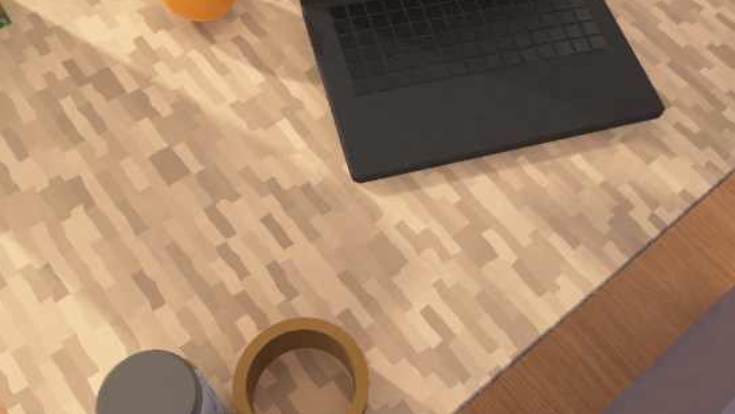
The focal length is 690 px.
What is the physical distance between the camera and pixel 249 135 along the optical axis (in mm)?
634

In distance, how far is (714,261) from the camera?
62.80 inches

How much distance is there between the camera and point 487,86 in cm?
65.5

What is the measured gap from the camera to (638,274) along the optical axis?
1573 millimetres

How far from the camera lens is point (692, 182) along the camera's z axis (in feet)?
2.06

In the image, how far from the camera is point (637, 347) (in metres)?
1.49

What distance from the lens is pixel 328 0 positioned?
697 millimetres
